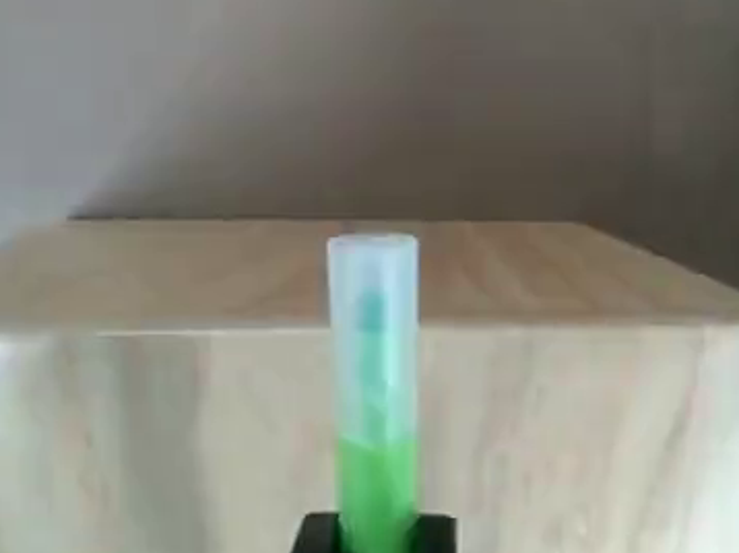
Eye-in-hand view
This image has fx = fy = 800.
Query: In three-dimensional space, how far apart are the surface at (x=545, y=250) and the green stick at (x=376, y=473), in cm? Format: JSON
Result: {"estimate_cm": 19.3}
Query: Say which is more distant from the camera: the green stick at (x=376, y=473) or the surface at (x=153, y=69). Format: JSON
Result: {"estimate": "surface at (x=153, y=69)"}
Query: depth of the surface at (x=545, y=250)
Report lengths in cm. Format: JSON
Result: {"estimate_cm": 31.2}
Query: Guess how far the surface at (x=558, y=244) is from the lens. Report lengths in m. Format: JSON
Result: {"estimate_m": 0.332}
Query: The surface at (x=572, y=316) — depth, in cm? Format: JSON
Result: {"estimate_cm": 19.8}
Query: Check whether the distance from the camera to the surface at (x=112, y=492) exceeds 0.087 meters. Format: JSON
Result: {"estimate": true}
